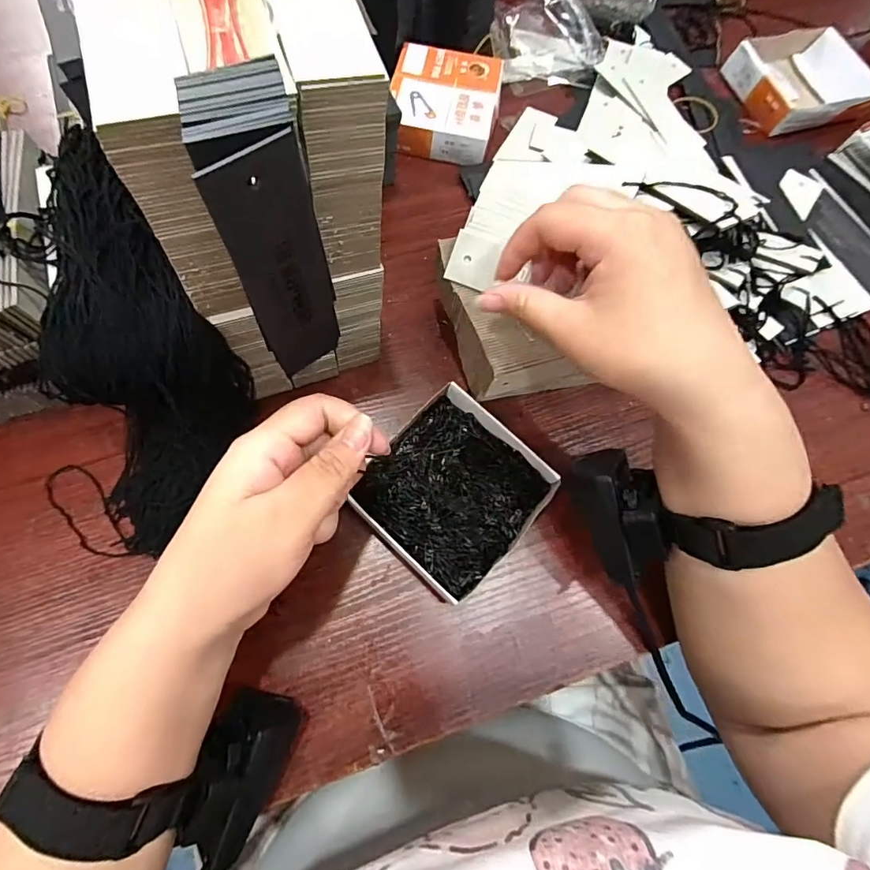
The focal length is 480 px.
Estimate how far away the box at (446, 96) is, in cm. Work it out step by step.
Edge pixels: (446, 49), (446, 163)
Actual size ≈ 10.6 cm
Size in the image = 163 - 49 = 114 px
Distance = focal length × actual size / size in the image = 480 × 10.6 / 114 = 44.6 cm
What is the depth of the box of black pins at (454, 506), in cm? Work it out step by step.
Edge pixels: (509, 430), (393, 554)
Actual size ≈ 11.2 cm
Size in the image = √((509 - 393)² + (554 - 430)²) = 170 px
Distance = focal length × actual size / size in the image = 480 × 11.2 / 170 = 31.6 cm
